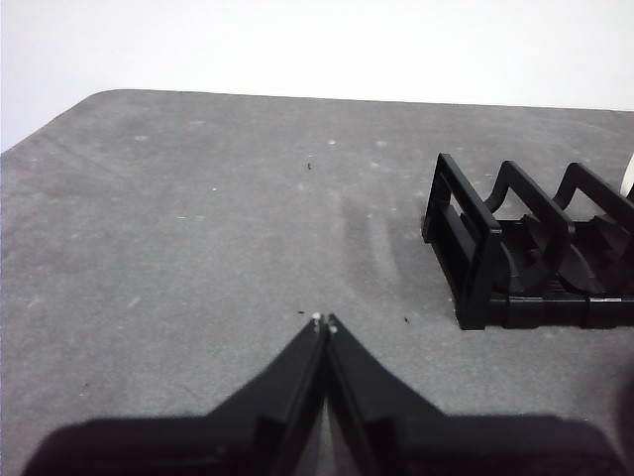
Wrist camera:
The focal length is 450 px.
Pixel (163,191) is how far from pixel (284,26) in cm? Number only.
38
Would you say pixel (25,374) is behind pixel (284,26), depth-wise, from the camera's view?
No.
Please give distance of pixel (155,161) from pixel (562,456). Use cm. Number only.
51
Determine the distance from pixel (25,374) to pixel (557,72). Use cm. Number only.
80
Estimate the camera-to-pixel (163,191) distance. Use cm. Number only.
44
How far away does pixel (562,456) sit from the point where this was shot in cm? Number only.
5
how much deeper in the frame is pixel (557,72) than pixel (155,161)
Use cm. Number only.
22
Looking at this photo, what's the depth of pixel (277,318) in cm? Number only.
30
